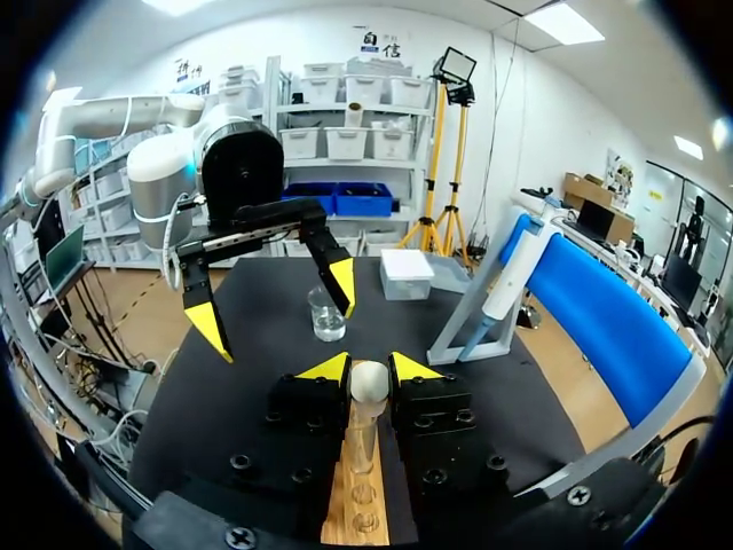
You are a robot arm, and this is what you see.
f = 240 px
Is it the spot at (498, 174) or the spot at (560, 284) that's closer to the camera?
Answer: The spot at (560, 284).
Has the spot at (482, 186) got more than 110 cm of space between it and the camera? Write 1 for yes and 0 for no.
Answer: 1
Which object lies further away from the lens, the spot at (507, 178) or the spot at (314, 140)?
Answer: The spot at (507, 178).
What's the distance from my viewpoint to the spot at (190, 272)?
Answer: Roughly 14 cm.
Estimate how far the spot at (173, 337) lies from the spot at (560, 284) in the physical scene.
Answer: Roughly 193 cm.
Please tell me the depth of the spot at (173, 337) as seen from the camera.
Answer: Roughly 121 cm.
